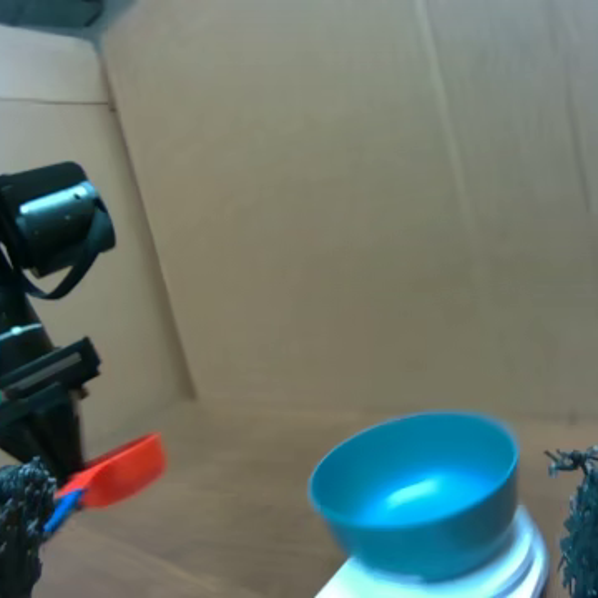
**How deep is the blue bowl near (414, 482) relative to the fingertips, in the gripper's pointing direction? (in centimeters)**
Roughly 31.1 centimeters

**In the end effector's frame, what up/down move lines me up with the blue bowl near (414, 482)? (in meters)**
0.292 meters down

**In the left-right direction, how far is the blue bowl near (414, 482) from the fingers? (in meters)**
0.089 meters right

